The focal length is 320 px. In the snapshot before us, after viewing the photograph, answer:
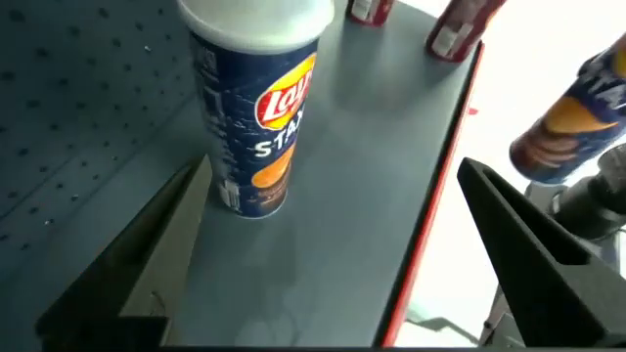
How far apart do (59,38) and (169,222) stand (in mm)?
211

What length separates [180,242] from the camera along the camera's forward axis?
95 mm

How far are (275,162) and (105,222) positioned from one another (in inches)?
7.17

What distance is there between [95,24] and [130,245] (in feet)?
0.748

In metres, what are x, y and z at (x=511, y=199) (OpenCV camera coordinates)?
(0.063, 0.006, 0.102)

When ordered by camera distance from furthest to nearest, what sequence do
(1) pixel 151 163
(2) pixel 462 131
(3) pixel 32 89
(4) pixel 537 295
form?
(2) pixel 462 131
(1) pixel 151 163
(3) pixel 32 89
(4) pixel 537 295

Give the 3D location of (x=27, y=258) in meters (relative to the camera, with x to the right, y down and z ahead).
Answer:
(-0.237, 0.063, 0.266)

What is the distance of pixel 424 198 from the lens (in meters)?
0.347

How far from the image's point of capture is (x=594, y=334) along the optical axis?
0.219ft

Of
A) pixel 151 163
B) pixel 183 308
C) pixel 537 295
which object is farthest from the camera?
pixel 151 163

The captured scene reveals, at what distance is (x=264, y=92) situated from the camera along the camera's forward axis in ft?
0.542

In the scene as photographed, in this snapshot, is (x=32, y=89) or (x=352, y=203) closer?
(x=32, y=89)

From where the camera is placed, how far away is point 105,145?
29.1 cm

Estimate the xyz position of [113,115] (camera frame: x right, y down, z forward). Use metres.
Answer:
(-0.176, -0.059, 0.283)

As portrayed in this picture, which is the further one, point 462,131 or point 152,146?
point 462,131

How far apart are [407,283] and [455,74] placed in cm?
31.7

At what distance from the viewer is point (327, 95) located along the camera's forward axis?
0.407 m

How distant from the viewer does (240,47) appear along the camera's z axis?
14.1cm

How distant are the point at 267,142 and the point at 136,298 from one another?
0.460ft

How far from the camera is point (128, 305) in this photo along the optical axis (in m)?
0.068

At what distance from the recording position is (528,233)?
0.287 ft

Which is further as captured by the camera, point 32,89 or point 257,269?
point 257,269

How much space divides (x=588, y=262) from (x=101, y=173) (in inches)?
13.67
